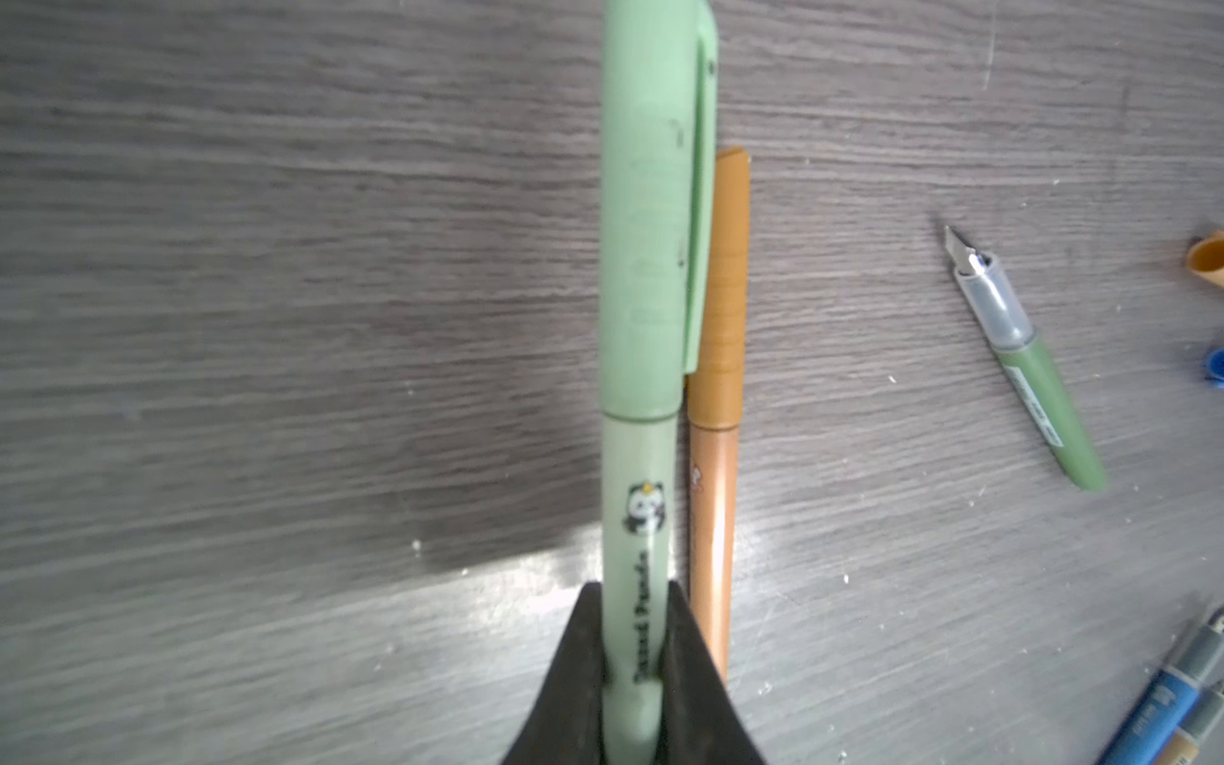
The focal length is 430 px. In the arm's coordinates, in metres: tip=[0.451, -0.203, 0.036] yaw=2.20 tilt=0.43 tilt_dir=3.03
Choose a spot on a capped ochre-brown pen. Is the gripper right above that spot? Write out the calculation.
Capped ochre-brown pen: at (711, 531)
Where the gripper would land: (623, 612)
Gap right in the picture ≈ 0.026 m
Gap up in the picture ≈ 0.008 m
Picture right, in the arm's axes = (cos(yaw), sin(yaw)) = (cos(2.20), sin(2.20)) = (-0.589, 0.808)
Picture up, in the arm's axes = (-sin(yaw), cos(yaw)) = (-0.808, -0.589)
Move = gap right × picture right + gap up × picture up = 0.026 × (-0.589, 0.808) + 0.008 × (-0.808, -0.589) = (-0.022, 0.016) m
New position = tip + move = (0.451, -0.203) + (-0.022, 0.016) = (0.429, -0.187) m
Distance to move = √((-0.022)² + 0.016²) = 0.027 m
Lined up (within 0.02 m)? 0.027 ≥ 0.02, so no
